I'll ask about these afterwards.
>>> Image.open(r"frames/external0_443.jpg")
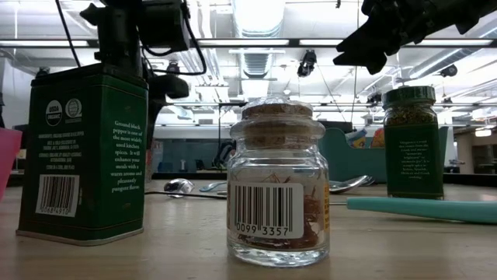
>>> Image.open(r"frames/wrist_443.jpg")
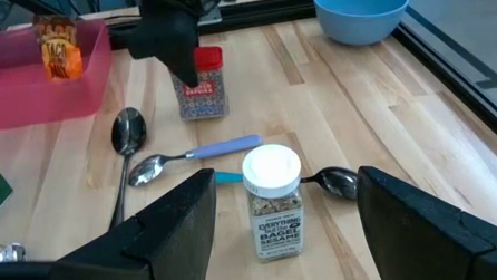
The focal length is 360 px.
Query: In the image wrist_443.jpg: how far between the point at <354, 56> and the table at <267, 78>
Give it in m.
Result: roughly 0.149 m
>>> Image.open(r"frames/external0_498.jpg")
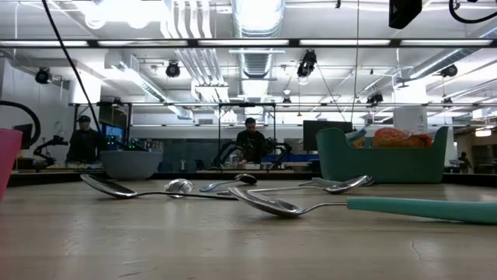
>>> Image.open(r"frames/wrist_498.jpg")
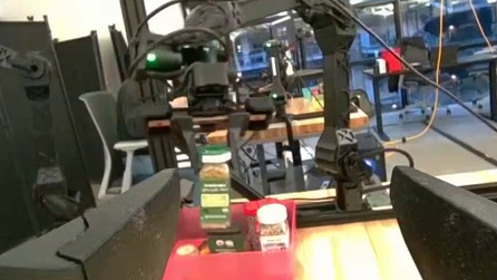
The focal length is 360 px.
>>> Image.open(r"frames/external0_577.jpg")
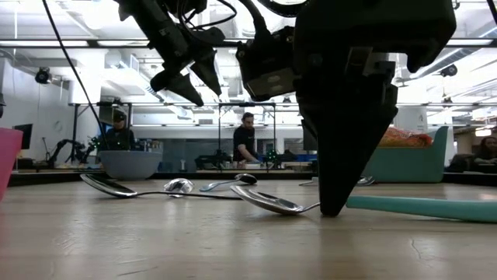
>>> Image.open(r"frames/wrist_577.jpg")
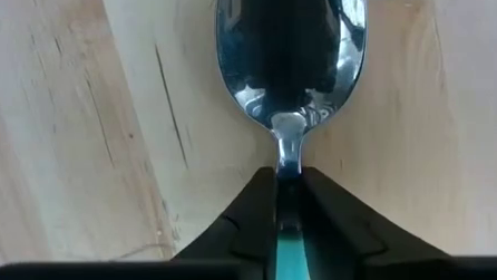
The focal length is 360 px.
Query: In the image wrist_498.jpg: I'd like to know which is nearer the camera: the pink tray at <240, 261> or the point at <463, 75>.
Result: the pink tray at <240, 261>
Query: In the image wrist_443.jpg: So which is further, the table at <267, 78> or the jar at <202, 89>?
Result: the table
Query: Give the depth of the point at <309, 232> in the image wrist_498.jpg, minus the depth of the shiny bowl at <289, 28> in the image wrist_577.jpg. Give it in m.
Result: 0.617 m
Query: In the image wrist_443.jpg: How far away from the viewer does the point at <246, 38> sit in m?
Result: roughly 0.647 m
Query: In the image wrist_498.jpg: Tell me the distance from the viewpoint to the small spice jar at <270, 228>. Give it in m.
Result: roughly 0.552 m
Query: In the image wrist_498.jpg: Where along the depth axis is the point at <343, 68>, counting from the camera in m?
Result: roughly 0.672 m
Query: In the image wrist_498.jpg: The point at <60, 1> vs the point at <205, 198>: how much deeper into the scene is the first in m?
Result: roughly 3.214 m
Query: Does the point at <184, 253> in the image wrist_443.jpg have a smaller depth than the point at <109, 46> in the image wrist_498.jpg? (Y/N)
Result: Y
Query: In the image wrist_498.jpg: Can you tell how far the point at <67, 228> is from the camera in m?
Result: roughly 0.071 m
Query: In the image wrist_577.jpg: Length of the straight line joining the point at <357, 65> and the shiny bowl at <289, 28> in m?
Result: roughly 0.019 m
